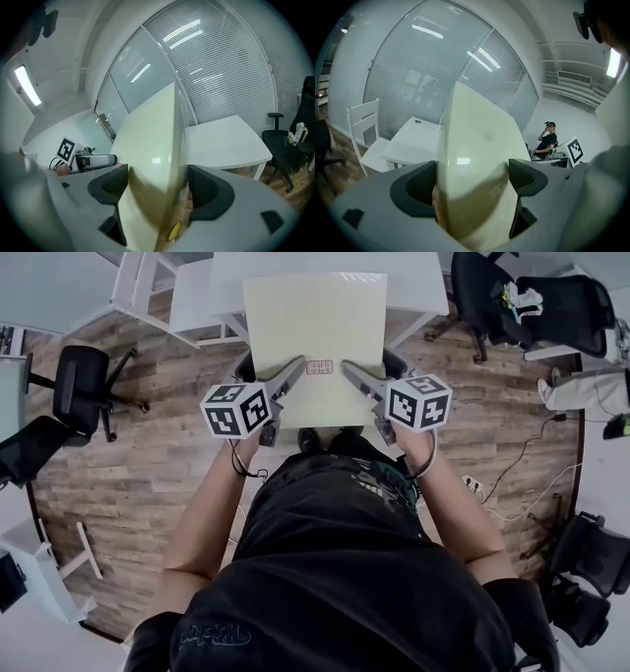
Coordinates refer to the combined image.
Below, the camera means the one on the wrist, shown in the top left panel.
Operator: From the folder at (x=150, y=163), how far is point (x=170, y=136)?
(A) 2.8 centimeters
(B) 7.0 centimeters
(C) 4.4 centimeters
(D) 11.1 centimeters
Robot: C
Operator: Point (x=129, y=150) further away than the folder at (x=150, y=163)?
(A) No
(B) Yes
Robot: B
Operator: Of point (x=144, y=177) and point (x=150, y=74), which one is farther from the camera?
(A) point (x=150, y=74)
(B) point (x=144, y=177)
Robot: A
